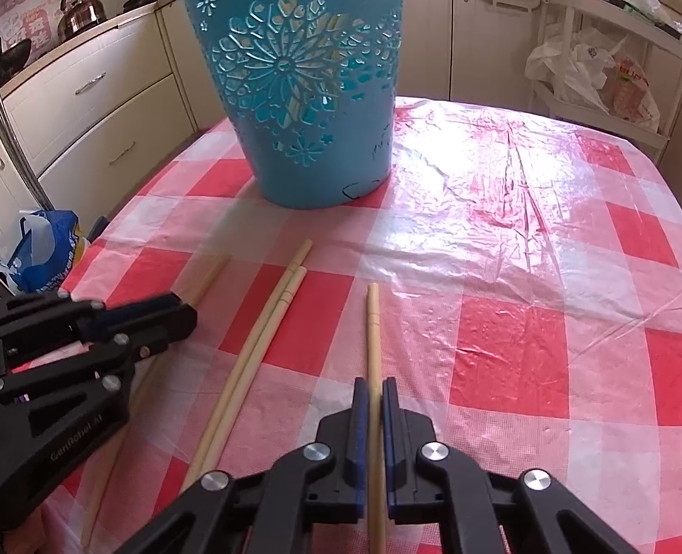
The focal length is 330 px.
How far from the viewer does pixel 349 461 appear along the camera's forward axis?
0.071 meters

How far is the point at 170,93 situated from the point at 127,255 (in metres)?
1.323

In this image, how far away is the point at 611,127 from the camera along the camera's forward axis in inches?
19.93

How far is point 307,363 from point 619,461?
0.481 feet

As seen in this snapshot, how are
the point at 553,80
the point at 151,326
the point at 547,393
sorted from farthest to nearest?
the point at 553,80 > the point at 151,326 > the point at 547,393

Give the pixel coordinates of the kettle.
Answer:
(79, 14)

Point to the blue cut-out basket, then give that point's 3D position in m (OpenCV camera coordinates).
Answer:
(309, 88), at (-0.017, -0.093, 0.140)

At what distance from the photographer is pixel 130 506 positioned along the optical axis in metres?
0.099

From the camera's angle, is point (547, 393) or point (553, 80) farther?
point (553, 80)

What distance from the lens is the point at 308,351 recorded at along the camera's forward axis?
14.3cm

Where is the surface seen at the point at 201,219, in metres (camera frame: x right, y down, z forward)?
(-0.103, -0.044, 0.222)

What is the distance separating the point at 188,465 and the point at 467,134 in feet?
1.003

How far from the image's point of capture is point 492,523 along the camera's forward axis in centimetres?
4.5

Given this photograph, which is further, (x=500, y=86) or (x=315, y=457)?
(x=500, y=86)

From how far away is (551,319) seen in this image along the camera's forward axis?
0.133 m

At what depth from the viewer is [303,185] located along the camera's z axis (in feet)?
0.638

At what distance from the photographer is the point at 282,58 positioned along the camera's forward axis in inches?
4.95

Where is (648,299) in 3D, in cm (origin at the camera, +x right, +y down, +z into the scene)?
(17.7, 0.8, 12.5)

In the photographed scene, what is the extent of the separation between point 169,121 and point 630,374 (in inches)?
61.72

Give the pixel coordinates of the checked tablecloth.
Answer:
[532, 283]
